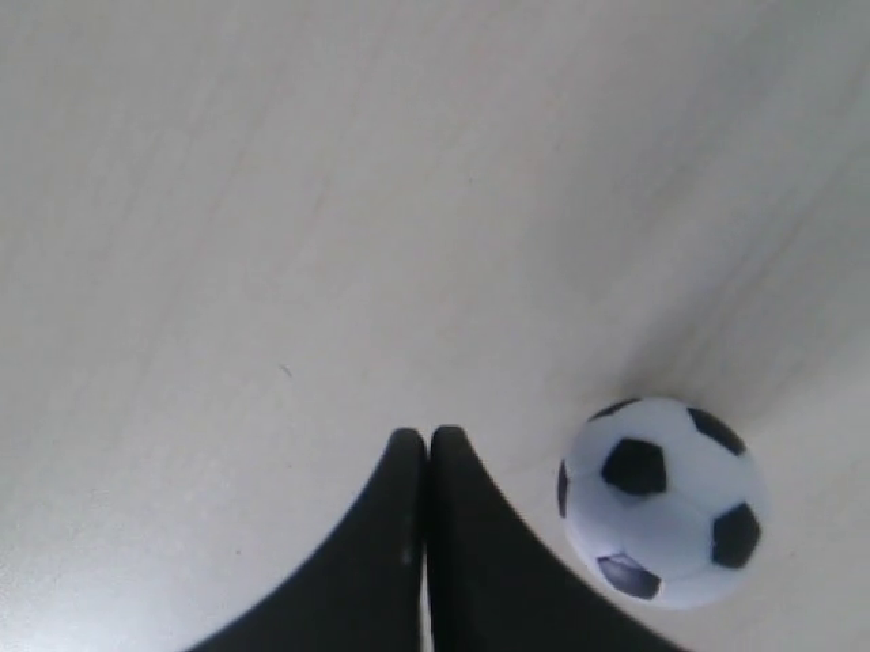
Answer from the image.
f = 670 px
Could you estimate how far the ball is from the fingertips of the gripper (meters)?
0.039 m

